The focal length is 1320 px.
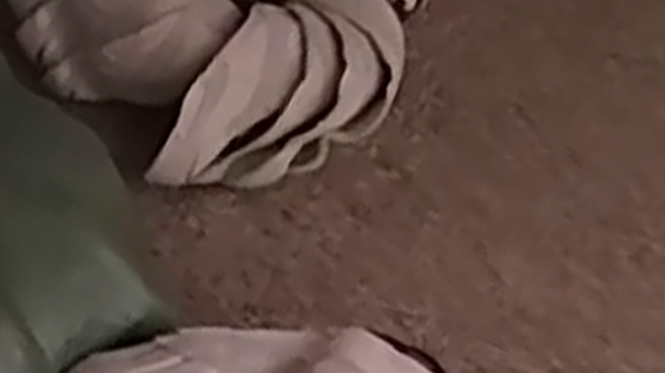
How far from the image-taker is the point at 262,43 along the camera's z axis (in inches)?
45.35

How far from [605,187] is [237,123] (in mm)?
333

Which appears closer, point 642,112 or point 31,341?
point 31,341

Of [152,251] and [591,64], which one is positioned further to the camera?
[591,64]

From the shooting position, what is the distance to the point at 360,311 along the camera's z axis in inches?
43.99

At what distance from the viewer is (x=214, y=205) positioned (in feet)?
3.904

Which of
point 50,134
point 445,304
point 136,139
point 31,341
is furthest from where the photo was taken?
point 136,139

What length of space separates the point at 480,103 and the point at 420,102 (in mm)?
58

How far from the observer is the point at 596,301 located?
3.652ft

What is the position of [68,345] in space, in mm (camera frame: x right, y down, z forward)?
(-160, 96, 795)

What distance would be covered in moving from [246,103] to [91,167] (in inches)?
9.36

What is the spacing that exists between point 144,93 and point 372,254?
262 millimetres

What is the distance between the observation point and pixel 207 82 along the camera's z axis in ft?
3.699

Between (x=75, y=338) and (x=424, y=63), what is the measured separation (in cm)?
62.2

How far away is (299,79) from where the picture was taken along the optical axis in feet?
3.832

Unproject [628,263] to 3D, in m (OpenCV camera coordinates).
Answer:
(0.252, 0.066, 1.137)

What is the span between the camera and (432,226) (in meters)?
1.181

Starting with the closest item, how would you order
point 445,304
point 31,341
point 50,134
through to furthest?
1. point 31,341
2. point 50,134
3. point 445,304

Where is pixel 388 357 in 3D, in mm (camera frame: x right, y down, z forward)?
(35, 108, 838)

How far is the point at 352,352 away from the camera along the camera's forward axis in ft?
2.699

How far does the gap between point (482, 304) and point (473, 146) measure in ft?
0.605

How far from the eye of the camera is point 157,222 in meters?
1.171

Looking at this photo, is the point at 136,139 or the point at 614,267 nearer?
the point at 614,267
